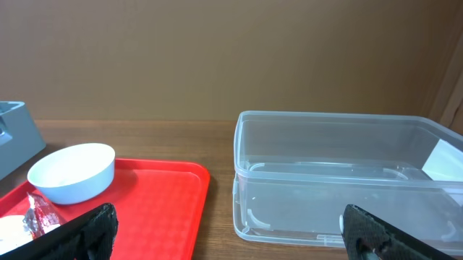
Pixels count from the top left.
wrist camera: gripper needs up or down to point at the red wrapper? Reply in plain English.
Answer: As shown by the wrist cam, the gripper reaches the red wrapper in aim by moving down.
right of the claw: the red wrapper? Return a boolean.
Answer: false
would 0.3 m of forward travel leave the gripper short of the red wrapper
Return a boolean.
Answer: false
